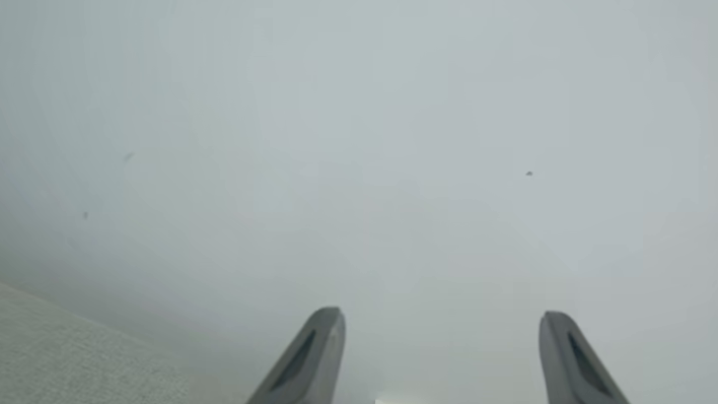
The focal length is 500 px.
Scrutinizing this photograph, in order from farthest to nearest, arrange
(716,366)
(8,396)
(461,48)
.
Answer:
(716,366) > (461,48) > (8,396)

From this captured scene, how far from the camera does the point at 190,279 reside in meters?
0.62

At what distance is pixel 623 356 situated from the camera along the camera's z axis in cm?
59.4

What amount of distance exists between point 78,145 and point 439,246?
1.247 ft

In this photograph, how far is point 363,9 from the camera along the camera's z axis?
0.46 m

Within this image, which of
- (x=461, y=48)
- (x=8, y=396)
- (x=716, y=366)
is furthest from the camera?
(x=716, y=366)

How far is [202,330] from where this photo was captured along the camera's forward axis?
0.65 metres

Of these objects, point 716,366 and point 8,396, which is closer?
point 8,396

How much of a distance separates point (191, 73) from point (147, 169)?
0.380ft

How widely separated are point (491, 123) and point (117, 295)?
48.2cm

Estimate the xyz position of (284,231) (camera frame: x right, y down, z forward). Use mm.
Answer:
(-80, 34, 572)

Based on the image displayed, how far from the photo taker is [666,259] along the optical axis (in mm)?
525

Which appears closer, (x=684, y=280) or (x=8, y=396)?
(x=8, y=396)

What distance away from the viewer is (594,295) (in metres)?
0.56

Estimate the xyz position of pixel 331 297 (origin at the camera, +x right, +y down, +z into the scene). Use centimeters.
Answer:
(-3.2, 11.5, 60.4)

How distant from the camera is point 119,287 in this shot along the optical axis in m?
0.64

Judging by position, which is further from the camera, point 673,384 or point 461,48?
point 673,384

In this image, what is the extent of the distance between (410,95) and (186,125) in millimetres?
221

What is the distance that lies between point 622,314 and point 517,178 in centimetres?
23.3

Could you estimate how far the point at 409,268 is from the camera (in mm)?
574

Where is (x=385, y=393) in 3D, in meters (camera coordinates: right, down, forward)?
(0.036, 0.263, 0.672)

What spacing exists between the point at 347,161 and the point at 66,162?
286 millimetres

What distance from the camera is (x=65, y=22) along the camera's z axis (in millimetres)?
502
